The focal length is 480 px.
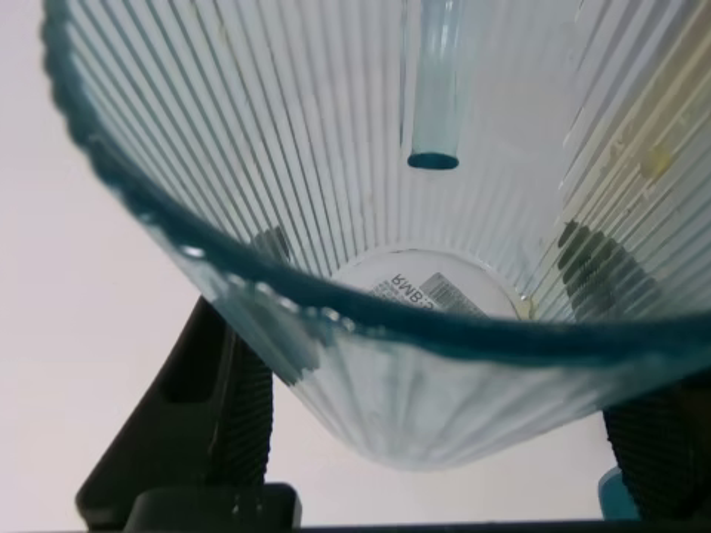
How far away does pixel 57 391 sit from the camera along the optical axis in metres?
0.461

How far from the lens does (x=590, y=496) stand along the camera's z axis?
0.536 m

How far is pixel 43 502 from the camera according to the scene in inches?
19.09

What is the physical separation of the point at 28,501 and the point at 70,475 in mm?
47

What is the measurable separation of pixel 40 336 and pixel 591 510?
0.610m

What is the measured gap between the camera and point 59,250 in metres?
0.435

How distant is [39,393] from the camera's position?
1.510 ft

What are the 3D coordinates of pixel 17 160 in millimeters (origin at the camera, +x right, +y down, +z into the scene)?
(-283, -89, 418)

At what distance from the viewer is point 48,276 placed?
0.439 m

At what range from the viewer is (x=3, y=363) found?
0.453 m

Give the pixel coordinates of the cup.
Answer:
(368,163)

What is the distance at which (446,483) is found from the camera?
514 millimetres

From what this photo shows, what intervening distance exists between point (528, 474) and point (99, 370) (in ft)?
1.491

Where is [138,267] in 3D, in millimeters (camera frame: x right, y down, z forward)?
(-194, 1, 442)

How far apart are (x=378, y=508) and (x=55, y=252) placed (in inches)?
15.96
